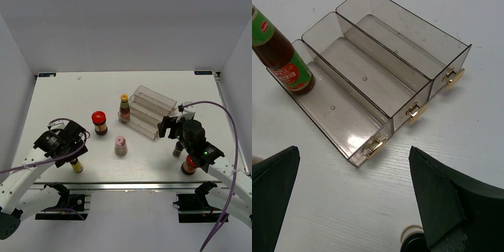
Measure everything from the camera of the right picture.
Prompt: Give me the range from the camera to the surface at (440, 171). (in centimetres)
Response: 10.0

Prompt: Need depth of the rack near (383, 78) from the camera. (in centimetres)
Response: 36.9

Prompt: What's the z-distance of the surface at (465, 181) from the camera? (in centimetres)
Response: 8.8

